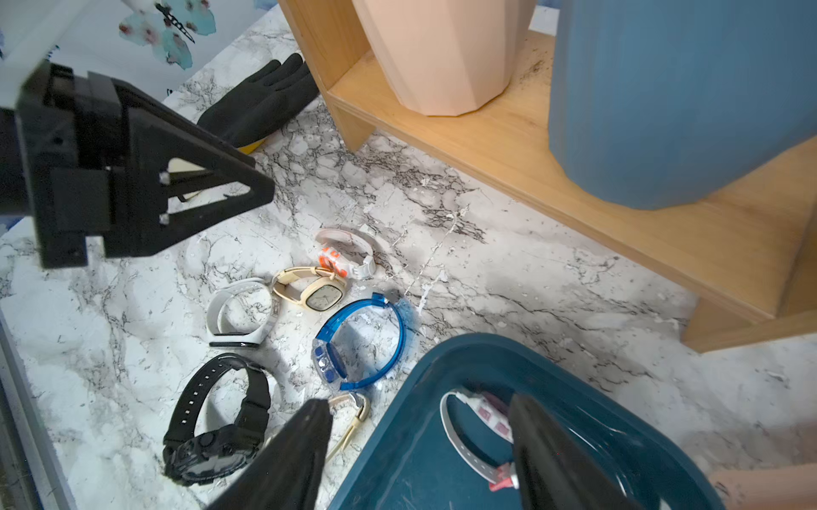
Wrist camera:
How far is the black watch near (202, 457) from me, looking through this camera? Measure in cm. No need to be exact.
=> 19
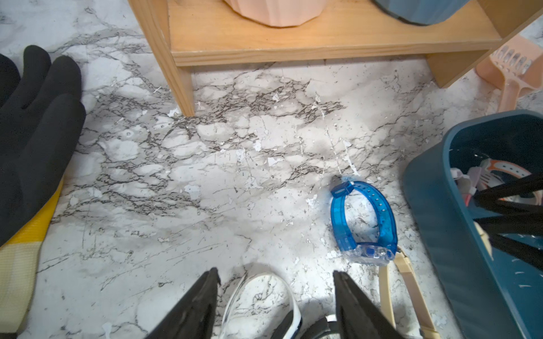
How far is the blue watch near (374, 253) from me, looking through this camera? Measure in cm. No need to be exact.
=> 16
